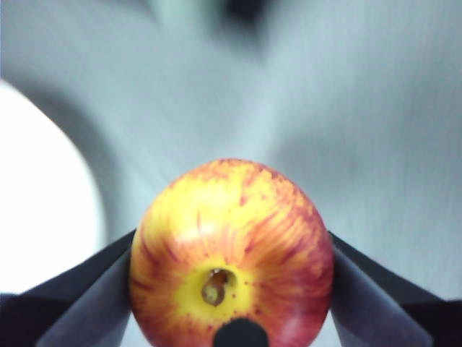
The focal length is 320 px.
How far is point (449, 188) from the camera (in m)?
0.230
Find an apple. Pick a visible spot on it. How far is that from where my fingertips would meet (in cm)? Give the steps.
Where the fingertips would meet: pixel (236, 235), depth: about 13.4 cm
Apple: pixel (232, 245), depth: about 8.9 cm
Ahead = object depth - fingertip depth = 8.9 - 13.4 = -4.5 cm
Right of the fingertips: about -0.1 cm
Down from the fingertips: about -0.6 cm
Total distance = sqrt(ahead^2 + right^2 + down^2) = sqrt((-4.5)^2 + (-0.1)^2 + (-0.6)^2) = 4.5 cm
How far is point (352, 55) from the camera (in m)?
0.239
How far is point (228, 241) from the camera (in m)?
0.089
